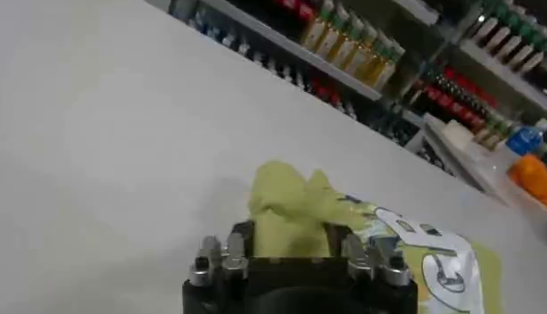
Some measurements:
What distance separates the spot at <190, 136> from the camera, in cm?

It's roughly 27.7 cm from the lens.

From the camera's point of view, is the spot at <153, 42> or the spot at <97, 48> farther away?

It would be the spot at <153, 42>.

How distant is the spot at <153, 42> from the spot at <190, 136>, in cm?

My estimate is 17.5 cm.

